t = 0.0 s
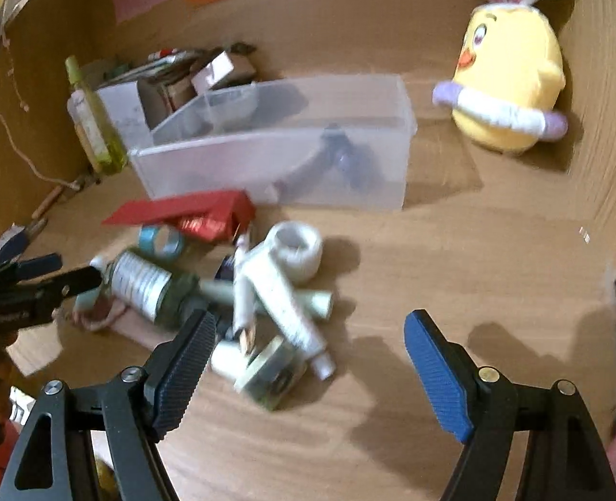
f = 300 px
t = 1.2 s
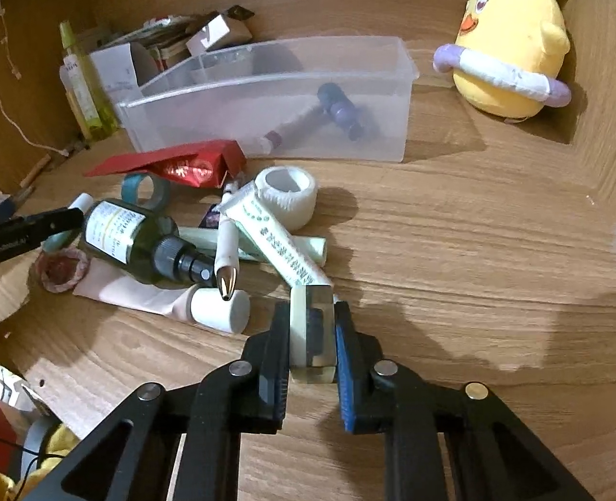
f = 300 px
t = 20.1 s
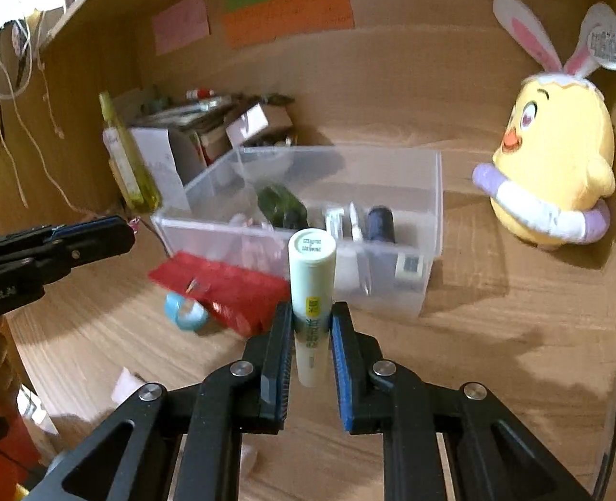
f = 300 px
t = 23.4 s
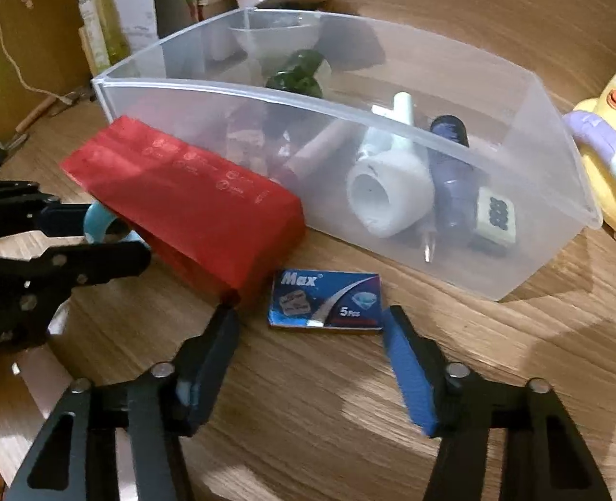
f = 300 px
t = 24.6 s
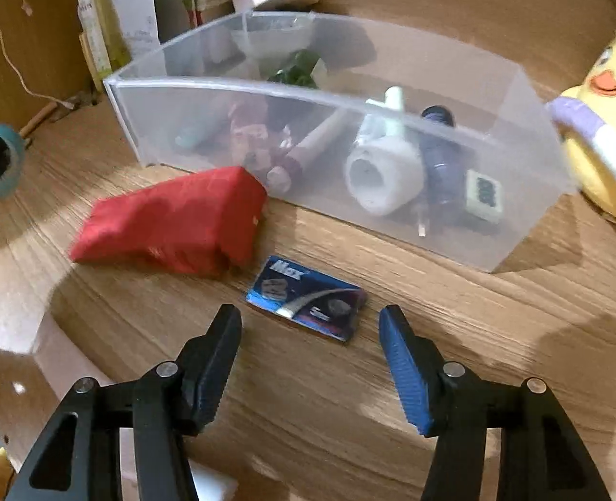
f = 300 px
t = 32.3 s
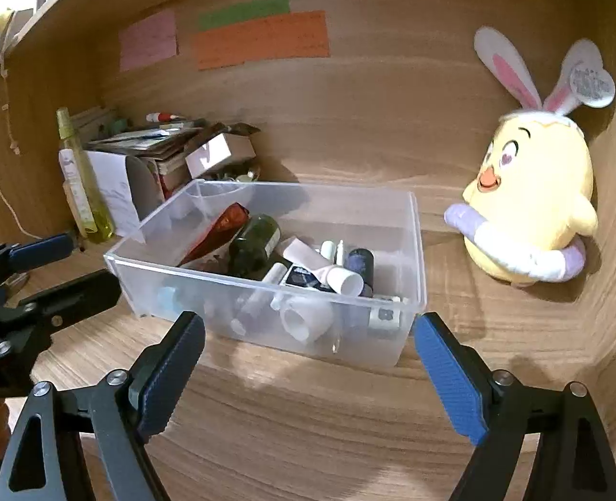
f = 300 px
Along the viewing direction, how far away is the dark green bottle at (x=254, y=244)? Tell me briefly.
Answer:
0.290 meters.
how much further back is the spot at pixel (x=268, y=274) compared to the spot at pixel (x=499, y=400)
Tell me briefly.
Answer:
Roughly 0.218 meters farther from the camera.
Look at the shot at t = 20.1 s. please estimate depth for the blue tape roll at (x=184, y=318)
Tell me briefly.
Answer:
It's 0.232 meters away.
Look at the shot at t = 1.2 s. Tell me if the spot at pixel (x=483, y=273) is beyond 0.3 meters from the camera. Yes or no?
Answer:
No
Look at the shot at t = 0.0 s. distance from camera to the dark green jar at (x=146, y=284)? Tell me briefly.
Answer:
Approximately 0.155 meters.
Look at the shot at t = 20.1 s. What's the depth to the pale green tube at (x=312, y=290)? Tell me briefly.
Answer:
Roughly 0.099 meters from the viewpoint.
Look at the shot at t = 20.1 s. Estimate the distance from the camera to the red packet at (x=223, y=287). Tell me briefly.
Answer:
I'd estimate 0.236 meters.
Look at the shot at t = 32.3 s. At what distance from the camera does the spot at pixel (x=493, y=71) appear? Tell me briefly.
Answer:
Close to 0.243 meters.
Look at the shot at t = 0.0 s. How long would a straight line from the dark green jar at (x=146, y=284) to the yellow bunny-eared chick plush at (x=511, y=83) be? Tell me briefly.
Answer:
Estimated: 0.335 meters.
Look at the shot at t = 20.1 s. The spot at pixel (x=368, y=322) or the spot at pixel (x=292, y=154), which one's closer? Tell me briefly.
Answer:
The spot at pixel (x=368, y=322), it seems.
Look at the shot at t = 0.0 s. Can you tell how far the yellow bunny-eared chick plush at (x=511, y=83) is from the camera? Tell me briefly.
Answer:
Roughly 0.195 meters from the viewpoint.
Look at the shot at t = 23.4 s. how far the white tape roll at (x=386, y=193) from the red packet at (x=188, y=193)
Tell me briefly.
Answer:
I'd say 0.082 meters.
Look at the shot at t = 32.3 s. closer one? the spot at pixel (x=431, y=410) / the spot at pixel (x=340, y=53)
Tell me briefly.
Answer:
Should be the spot at pixel (x=431, y=410).
